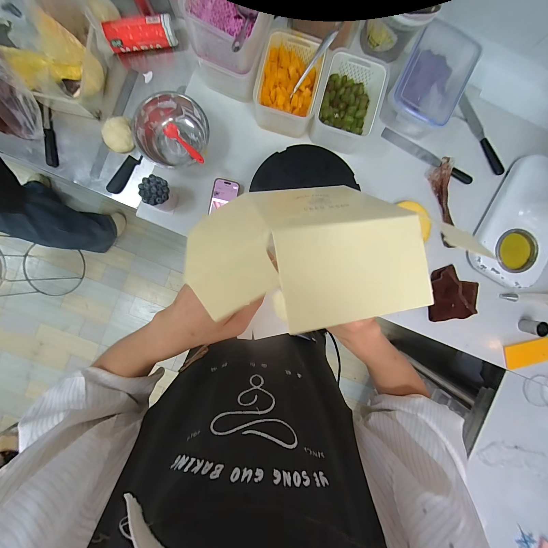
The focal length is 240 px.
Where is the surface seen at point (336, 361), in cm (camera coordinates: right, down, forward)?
(16.1, 22.5, 60.4)

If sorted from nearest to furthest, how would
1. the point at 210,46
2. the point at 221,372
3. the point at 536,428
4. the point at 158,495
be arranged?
1. the point at 158,495
2. the point at 221,372
3. the point at 210,46
4. the point at 536,428

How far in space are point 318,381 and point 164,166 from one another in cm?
63.7

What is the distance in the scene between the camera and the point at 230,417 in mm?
256

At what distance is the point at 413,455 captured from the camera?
0.261 meters

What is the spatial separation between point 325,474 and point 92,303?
5.462 feet

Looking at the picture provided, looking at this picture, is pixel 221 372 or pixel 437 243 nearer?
pixel 221 372

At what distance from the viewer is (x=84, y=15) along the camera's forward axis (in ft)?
1.860

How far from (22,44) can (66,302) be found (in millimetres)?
1261

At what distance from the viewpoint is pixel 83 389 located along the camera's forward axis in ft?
0.953

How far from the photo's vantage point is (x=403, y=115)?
0.639m

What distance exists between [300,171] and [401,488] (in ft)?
1.843

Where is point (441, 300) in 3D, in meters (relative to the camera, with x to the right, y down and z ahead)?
(0.511, 0.080, 0.720)

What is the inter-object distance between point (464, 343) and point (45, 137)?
1.341 meters

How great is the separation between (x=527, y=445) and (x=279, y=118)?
1.254 m

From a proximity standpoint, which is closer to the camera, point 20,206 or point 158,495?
point 158,495

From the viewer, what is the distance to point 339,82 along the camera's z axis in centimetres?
64.4

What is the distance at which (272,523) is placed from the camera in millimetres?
175

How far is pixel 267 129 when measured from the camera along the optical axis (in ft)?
2.222

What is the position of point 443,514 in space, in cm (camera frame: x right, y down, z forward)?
(14.4, 20.5, 20.1)

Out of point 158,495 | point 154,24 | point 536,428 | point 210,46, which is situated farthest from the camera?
point 536,428

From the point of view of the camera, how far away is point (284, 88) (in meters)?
0.627

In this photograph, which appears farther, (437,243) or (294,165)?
(437,243)
